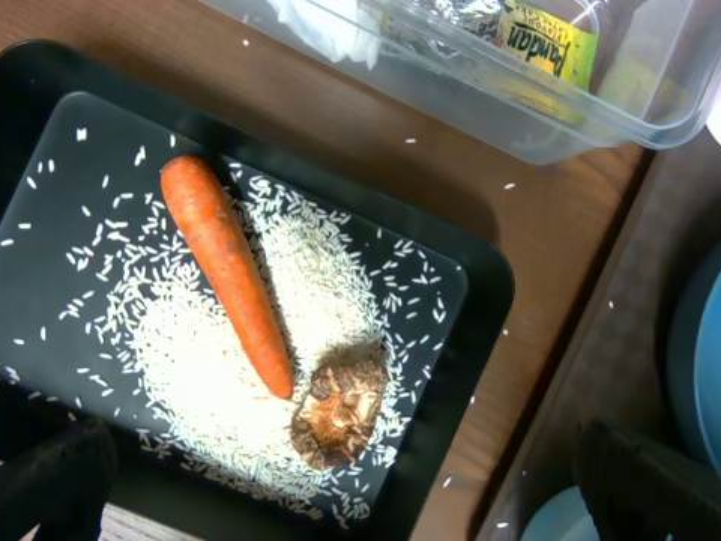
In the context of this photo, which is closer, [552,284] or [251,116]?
[251,116]

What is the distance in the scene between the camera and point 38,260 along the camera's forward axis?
0.833 ft

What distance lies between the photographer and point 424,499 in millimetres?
250

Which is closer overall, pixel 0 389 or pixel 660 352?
pixel 0 389

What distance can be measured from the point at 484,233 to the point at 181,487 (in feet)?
0.721

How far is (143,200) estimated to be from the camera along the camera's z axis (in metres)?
0.261

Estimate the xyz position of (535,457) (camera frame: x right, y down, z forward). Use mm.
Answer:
(102, 110, 288)

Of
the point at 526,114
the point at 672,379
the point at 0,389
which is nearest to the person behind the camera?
the point at 526,114

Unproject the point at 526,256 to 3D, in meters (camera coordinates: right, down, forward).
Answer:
(0.097, -0.008, 0.290)

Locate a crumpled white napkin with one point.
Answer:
[329, 23]

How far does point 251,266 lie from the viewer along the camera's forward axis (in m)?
0.251

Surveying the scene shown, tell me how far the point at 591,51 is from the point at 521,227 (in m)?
0.110

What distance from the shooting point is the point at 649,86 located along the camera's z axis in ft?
0.761

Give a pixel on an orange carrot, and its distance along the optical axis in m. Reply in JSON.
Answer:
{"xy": [230, 271], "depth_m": 0.244}

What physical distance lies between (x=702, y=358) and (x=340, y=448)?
224 mm

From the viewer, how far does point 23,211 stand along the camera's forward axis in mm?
253

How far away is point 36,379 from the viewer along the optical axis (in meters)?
0.254

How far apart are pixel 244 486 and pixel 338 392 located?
78 mm

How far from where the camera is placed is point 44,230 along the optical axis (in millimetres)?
254
